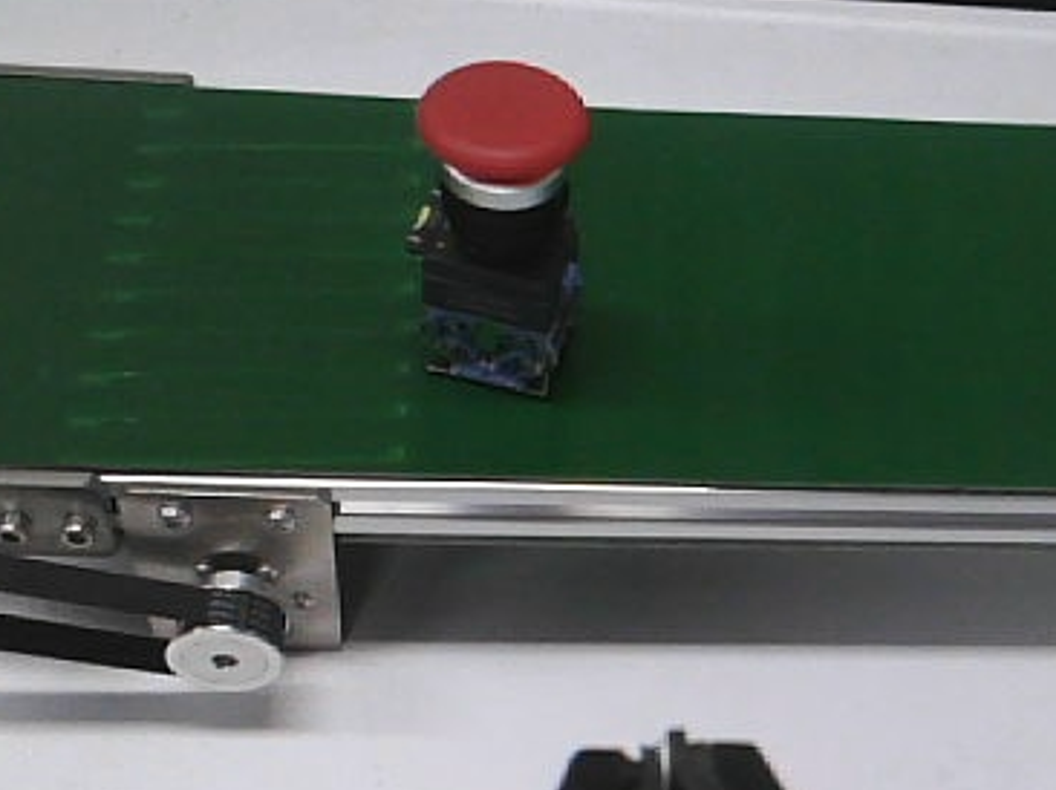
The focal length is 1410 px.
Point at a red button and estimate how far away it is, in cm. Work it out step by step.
Position in the image: (497, 119)
Edges: (419, 122), (590, 122)
Size in the image = 590 - 419 = 171 px
Actual size ≈ 3.7 cm
Distance = focal length × actual size / size in the image = 1410 × 3.7 / 171 = 30.5 cm
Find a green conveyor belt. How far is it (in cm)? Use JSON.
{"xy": [151, 278], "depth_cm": 37.4}
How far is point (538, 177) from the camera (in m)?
0.309
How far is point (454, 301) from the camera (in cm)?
33.8
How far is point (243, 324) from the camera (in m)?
0.367
